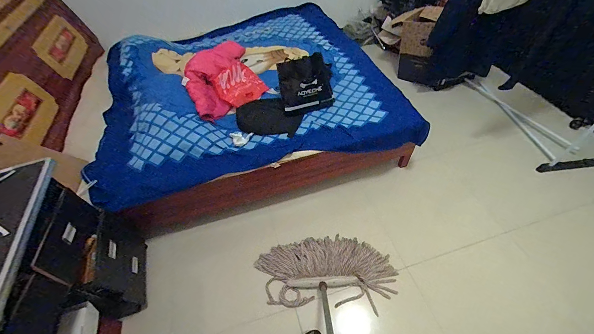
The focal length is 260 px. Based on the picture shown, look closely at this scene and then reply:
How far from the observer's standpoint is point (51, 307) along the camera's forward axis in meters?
0.989

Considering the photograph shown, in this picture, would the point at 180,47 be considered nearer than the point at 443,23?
No

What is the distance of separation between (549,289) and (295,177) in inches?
58.51

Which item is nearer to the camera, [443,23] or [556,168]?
[556,168]

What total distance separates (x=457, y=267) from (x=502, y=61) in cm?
181.4

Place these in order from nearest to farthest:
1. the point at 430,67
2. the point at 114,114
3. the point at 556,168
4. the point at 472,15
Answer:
the point at 114,114 < the point at 556,168 < the point at 472,15 < the point at 430,67

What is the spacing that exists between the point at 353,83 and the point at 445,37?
3.558 ft

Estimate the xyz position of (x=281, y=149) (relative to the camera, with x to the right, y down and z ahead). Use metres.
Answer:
(-0.088, -0.103, 1.520)

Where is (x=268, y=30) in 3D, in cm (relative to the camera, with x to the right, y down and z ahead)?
(-28.3, -133.3, 253.2)

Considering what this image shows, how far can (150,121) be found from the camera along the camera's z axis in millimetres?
1481

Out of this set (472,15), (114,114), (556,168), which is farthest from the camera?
(472,15)

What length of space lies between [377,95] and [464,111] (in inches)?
39.24

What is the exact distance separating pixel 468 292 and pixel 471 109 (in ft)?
4.766

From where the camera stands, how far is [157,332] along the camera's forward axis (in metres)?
1.319

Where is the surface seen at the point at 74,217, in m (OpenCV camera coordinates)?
(-0.935, 0.211, 1.091)

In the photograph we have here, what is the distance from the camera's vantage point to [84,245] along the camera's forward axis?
44.81 inches

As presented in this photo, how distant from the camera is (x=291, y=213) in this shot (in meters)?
1.763

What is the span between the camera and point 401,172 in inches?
75.09

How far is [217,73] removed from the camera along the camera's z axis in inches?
67.03

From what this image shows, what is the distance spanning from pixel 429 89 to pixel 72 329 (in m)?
2.989

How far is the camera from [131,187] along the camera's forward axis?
4.626 ft

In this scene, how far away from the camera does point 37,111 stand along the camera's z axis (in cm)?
147.8

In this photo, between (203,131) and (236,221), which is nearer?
(203,131)
